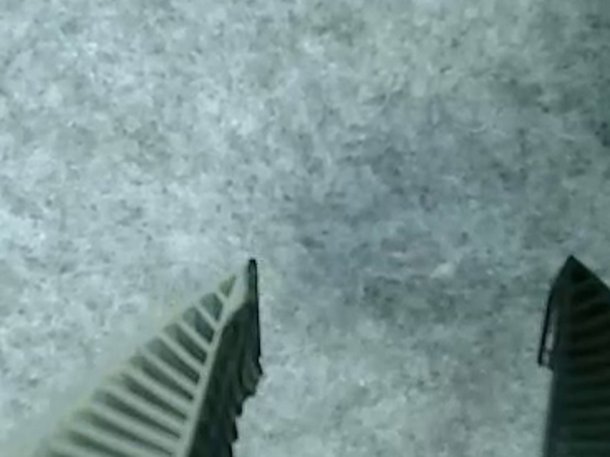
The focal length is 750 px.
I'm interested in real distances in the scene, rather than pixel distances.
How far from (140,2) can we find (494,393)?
3.85 inches

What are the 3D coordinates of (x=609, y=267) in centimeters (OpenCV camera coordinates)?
(5.7, 0.7, 13.7)

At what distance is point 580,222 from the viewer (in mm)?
134

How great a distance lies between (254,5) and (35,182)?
0.158 ft

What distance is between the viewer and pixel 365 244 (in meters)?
0.135

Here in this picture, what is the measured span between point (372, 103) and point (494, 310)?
0.154ft

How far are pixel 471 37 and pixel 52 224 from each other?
0.079 meters

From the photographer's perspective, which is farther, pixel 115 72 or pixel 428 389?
pixel 428 389

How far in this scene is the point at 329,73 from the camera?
0.123m

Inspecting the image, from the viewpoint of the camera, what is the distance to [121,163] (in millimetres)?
129

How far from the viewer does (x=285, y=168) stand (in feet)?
0.424

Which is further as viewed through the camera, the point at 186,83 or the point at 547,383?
the point at 547,383

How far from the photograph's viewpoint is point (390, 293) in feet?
0.457

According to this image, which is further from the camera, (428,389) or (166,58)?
(428,389)

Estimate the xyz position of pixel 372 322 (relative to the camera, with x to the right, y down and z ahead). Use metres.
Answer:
(0.013, 0.018, 0.142)

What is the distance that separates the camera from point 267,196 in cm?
13.1

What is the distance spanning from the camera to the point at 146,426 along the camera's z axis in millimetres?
90

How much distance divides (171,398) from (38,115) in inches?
2.28

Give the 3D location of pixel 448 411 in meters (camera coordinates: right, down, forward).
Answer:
(0.028, 0.036, 0.149)

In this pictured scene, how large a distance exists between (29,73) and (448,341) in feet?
0.290

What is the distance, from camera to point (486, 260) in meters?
0.137
